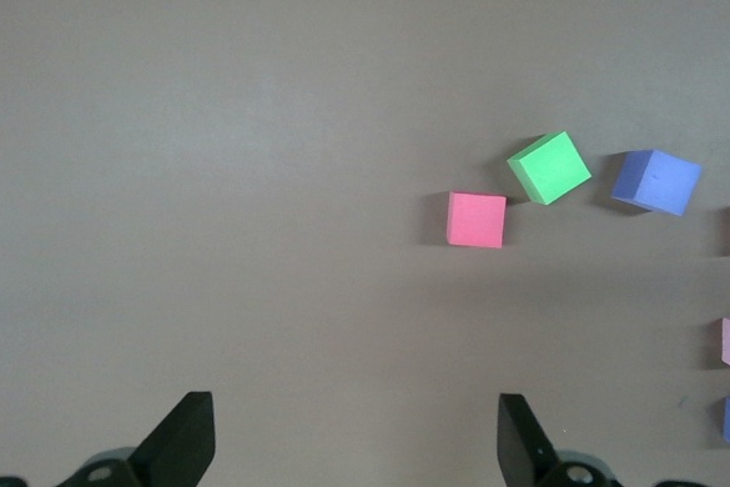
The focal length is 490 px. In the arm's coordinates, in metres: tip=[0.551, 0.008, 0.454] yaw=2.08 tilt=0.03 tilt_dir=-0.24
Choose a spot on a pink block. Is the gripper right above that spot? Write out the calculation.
Pink block: at (474, 214)
Spot straight below the gripper: (385, 247)
Gap right in the picture ≈ 0.104 m
Gap up in the picture ≈ 0.045 m
Picture right, in the arm's axes = (cos(yaw), sin(yaw)) = (cos(2.08), sin(2.08)) = (-0.487, 0.873)
Picture up, in the arm's axes = (-sin(yaw), cos(yaw)) = (-0.873, -0.487)
Move = gap right × picture right + gap up × picture up = 0.104 × (-0.487, 0.873) + 0.045 × (-0.873, -0.487) = (-0.090, 0.069) m
Target = tip + move = (0.551, 0.008) + (-0.090, 0.069) = (0.461, 0.077) m
Length of the move = √((-0.090)² + 0.069²) = 0.113 m
Lined up (within 0.02 m)? 0.113 ≥ 0.02, so no
